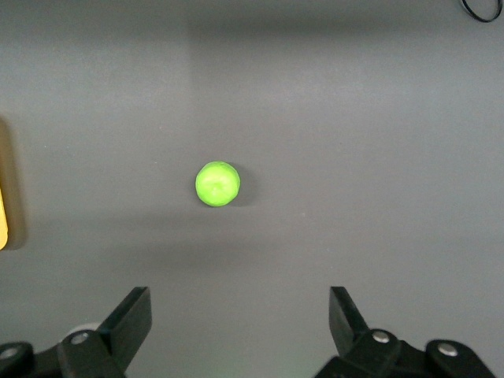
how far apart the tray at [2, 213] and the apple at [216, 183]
~41.8 centimetres
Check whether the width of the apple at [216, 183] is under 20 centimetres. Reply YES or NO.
YES
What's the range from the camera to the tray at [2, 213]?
Approximately 56.5 centimetres.
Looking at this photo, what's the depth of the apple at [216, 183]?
The depth is 50.0 centimetres.
